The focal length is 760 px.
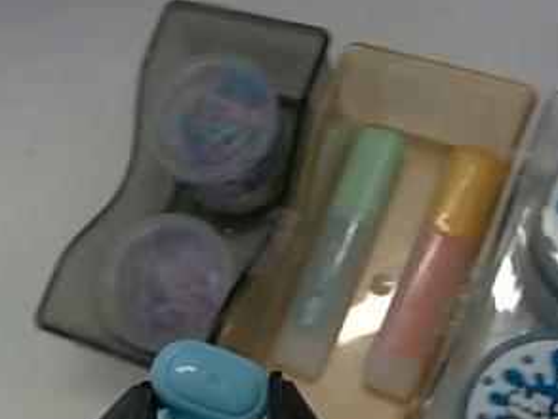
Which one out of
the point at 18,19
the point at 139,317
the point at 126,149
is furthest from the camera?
the point at 18,19

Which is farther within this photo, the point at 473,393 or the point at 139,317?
the point at 139,317

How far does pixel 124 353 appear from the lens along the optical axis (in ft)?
1.010

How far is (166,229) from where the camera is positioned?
32.6cm

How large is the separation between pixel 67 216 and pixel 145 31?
0.115 metres

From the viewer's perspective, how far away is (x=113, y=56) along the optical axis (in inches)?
17.10

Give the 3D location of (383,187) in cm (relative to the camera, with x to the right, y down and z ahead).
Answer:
(4.7, -0.9, 35.0)

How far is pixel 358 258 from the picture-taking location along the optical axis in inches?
13.40

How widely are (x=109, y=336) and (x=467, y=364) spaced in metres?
0.146

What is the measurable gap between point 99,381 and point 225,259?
0.348 feet

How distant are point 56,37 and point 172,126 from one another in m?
0.149

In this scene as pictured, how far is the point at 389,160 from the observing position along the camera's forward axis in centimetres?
35.0

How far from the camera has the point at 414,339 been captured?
0.319m

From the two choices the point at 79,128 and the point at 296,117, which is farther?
the point at 79,128

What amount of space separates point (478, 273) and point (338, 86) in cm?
9.7

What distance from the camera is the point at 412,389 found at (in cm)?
31.5

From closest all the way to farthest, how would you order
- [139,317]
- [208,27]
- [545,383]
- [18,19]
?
[545,383] < [139,317] < [208,27] < [18,19]

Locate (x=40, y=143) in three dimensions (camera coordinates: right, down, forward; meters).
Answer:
(-0.134, -0.036, 0.424)

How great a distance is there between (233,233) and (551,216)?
13.2 cm

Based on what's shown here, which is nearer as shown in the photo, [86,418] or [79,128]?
[86,418]

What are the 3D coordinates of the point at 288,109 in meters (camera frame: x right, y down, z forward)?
(0.004, -0.042, 0.329)

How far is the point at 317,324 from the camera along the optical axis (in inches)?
12.97

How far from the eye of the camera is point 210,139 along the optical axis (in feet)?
1.108
